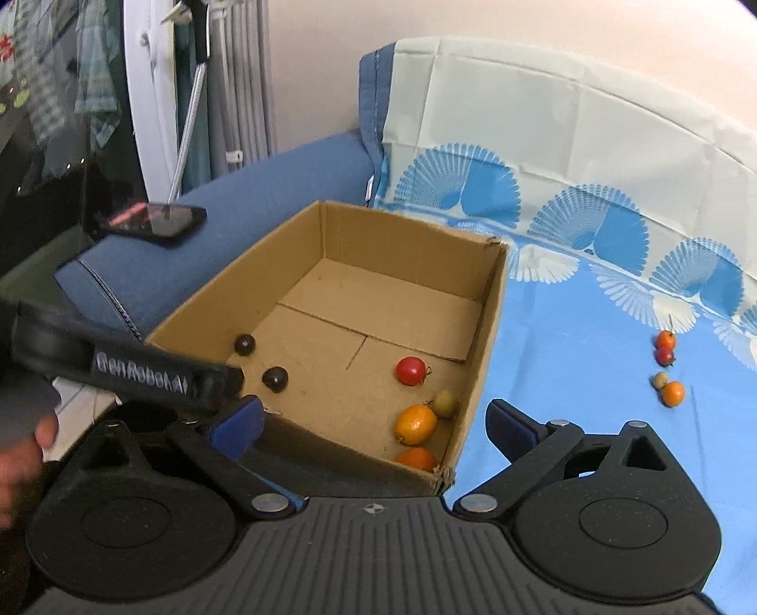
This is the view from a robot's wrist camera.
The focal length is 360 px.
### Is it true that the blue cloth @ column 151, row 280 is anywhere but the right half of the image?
yes

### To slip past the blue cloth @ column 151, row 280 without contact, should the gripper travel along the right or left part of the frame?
right

